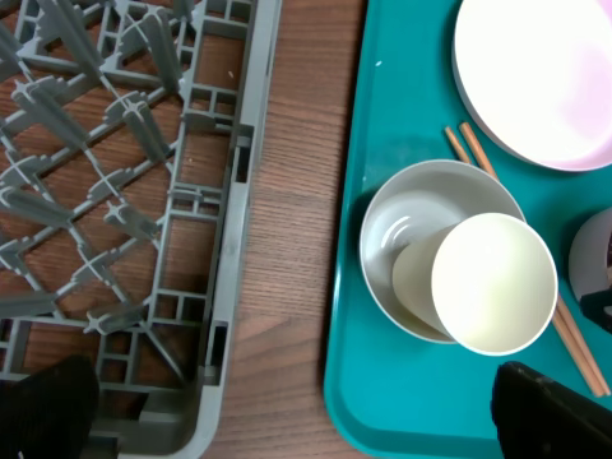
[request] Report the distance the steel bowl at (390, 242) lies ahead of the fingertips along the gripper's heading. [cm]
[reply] about 20.2 cm
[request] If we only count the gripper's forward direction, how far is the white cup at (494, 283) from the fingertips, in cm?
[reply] about 12.5 cm
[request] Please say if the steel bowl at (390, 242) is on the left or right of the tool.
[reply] right
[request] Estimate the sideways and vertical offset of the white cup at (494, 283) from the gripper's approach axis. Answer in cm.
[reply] 11.1 cm right / 5.7 cm down
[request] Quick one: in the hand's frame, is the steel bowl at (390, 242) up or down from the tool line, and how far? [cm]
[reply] 7.1 cm down
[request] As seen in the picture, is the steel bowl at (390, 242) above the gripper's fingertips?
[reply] yes
